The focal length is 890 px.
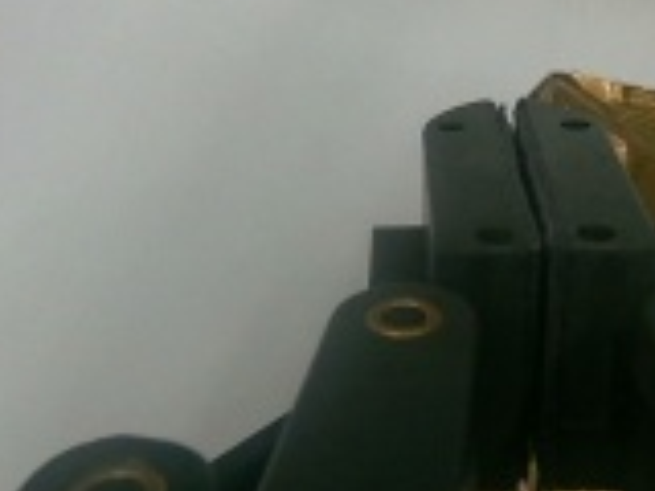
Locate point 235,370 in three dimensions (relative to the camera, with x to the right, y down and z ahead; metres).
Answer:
(-0.019, 0.027, 0.196)

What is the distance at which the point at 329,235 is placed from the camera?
203 millimetres

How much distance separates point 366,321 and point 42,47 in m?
0.18

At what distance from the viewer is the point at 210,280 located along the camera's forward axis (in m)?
0.20

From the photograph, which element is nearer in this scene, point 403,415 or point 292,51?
point 403,415

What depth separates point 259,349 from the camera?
197 mm

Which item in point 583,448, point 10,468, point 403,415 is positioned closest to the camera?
point 403,415

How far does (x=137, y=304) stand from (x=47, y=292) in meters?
0.02

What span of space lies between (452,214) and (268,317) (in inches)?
4.46

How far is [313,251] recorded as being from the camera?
202mm

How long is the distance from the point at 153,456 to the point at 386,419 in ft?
0.05

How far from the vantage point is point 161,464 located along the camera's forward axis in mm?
64

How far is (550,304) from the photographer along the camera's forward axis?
0.08 m

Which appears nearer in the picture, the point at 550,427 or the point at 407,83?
the point at 550,427

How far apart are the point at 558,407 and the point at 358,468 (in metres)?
0.03

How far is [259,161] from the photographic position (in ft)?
0.69

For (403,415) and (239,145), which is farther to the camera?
(239,145)

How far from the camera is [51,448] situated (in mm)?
197

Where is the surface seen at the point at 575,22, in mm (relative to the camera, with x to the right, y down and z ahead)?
(61, -55, 210)

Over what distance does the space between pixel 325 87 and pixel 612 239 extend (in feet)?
0.45

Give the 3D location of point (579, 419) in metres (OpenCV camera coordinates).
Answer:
(0.025, 0.017, 0.085)

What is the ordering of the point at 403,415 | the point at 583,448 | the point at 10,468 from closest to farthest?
the point at 403,415, the point at 583,448, the point at 10,468

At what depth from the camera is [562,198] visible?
0.09 meters
